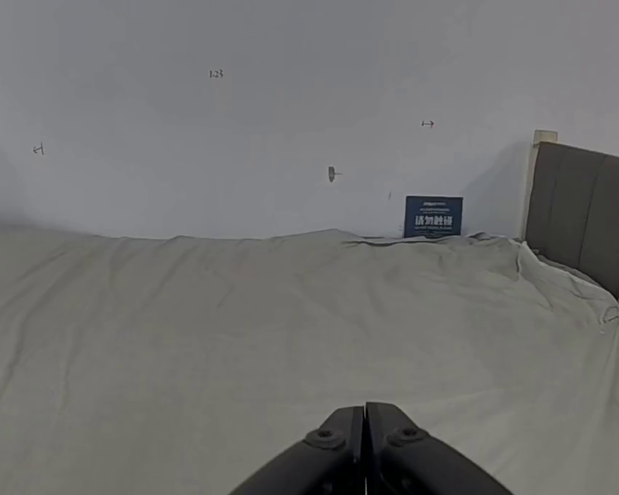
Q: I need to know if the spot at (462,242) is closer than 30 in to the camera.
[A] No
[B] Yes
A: [A] No
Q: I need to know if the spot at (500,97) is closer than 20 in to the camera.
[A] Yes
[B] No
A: [B] No
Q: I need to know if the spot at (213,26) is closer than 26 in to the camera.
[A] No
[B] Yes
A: [A] No
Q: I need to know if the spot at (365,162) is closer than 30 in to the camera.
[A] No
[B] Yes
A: [A] No
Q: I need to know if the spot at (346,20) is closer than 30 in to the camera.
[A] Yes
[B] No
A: [B] No
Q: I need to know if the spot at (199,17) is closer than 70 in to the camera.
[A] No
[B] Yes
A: [B] Yes
